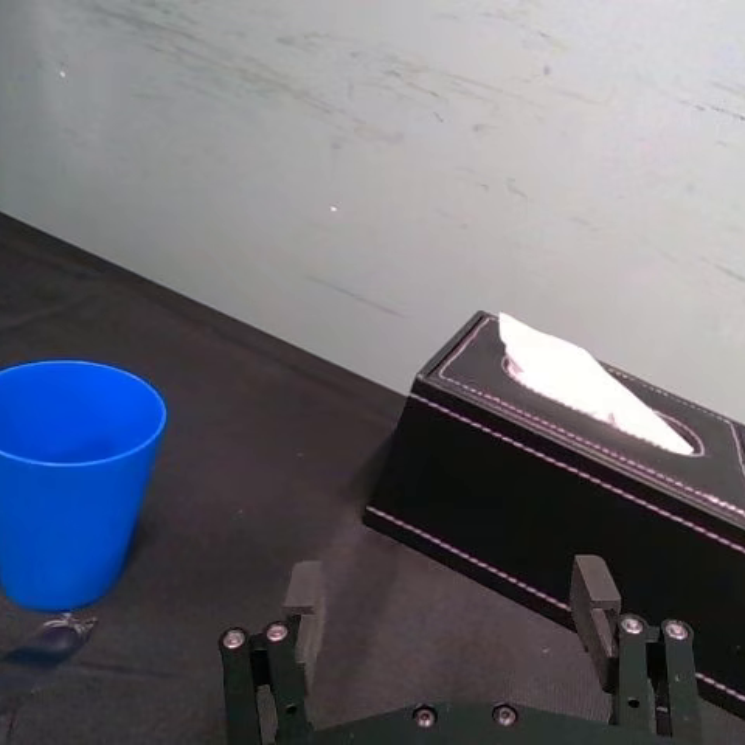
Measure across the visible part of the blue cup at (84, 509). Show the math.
Real size ≈ 9.3 cm
Endpoints: (52, 361), (103, 591)
Apparent size = sqrt((103 - 52)^2 + (591 - 361)^2) = 236 px
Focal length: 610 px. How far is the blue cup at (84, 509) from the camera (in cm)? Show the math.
Depth = focal length * real size / apparent size = 610 * 9.3 / 236 = 24.0 cm
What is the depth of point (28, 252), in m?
0.478
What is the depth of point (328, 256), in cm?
73.2
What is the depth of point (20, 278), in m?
0.440
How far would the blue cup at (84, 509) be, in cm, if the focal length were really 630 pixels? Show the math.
Depth = focal length * real size / apparent size = 630 * 9.3 / 236 = 24.8 cm
